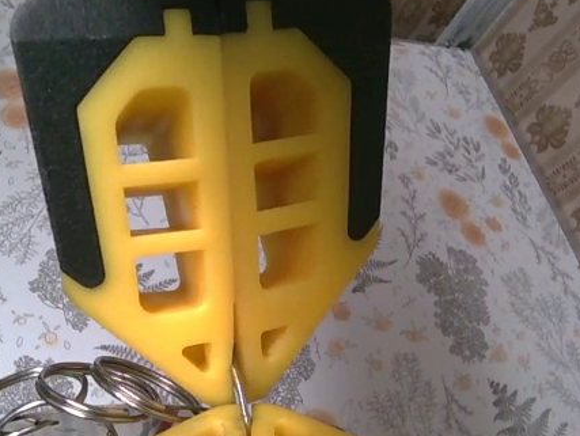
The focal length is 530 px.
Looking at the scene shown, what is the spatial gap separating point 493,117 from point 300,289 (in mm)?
748

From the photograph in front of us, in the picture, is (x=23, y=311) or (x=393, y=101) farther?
(x=393, y=101)

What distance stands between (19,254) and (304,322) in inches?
15.53

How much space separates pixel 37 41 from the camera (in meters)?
0.063

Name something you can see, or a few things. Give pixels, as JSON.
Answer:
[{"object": "keyring", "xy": [83, 385]}]

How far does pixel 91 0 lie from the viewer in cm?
6.4

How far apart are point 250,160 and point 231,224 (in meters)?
0.010

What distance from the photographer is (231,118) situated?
75 mm

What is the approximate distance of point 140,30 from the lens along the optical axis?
0.220 ft

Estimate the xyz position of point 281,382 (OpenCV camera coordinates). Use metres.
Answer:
(-0.007, 0.139, 0.447)

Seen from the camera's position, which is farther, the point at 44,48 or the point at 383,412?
the point at 383,412

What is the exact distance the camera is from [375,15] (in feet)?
0.258

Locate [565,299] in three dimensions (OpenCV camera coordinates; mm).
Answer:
(312, 93, 629)

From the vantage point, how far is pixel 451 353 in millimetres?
528

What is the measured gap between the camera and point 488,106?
0.776 m

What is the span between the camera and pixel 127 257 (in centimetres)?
7.5

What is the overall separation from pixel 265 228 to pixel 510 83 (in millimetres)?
840

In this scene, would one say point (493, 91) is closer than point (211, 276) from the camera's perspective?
No
